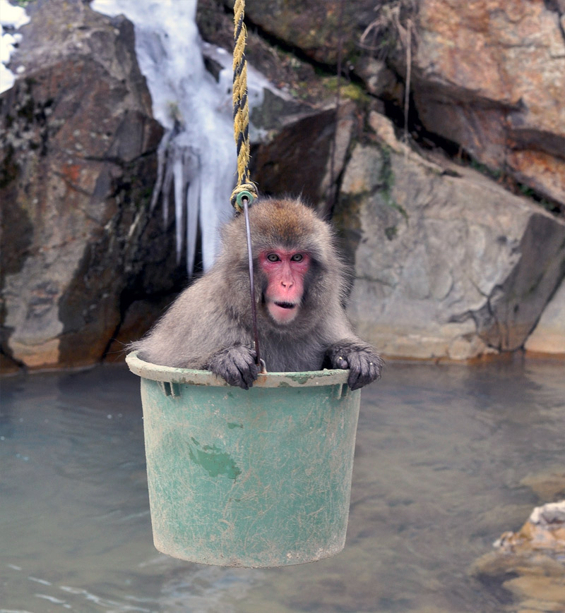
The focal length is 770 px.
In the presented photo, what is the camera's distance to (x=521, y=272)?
27.5 ft

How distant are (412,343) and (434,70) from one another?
2.96 metres

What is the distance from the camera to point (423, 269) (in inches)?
328

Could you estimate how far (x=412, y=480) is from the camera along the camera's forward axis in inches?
219

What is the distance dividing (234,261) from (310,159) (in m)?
5.61

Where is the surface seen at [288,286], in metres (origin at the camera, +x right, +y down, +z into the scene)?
(0.02, -0.06, 2.54)

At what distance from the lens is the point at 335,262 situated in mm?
2926

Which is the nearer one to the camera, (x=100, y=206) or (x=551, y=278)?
(x=100, y=206)

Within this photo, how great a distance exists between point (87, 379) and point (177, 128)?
2.61m

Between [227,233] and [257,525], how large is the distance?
1096 millimetres

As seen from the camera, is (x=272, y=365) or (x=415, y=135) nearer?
(x=272, y=365)

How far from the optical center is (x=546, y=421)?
666 cm

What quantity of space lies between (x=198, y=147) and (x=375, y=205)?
2.03 meters

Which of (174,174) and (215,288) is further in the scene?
(174,174)

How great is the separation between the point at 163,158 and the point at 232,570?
4379 millimetres

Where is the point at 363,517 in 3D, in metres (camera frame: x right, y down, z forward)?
(0.53, 1.38, 5.04)

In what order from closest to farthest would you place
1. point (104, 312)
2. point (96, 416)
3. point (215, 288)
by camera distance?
1. point (215, 288)
2. point (96, 416)
3. point (104, 312)

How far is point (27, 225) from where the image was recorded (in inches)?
281

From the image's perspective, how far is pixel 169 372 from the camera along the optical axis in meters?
2.27

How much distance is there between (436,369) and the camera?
805 centimetres

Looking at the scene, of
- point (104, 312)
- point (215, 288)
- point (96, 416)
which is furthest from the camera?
point (104, 312)

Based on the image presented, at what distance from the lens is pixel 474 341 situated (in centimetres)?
831

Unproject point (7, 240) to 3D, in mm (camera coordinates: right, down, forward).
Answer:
(-2527, -610, 7098)
